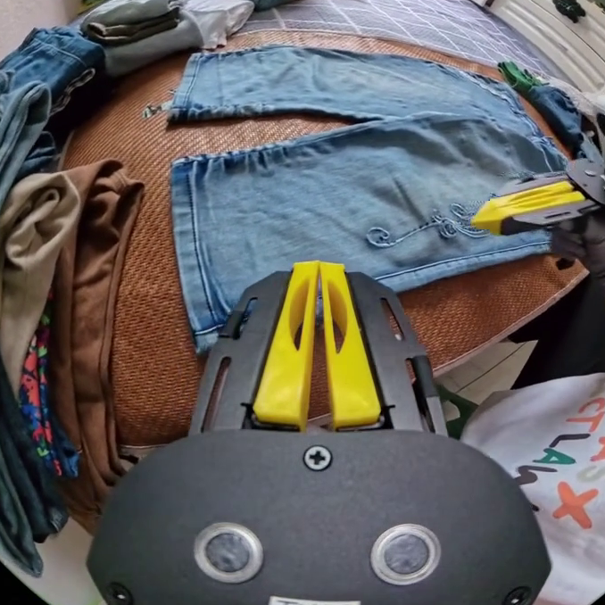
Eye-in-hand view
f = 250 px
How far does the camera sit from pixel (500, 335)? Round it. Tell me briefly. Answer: Maybe 13in.
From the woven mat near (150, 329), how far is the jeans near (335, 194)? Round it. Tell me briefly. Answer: 12in
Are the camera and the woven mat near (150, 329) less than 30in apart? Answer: Yep
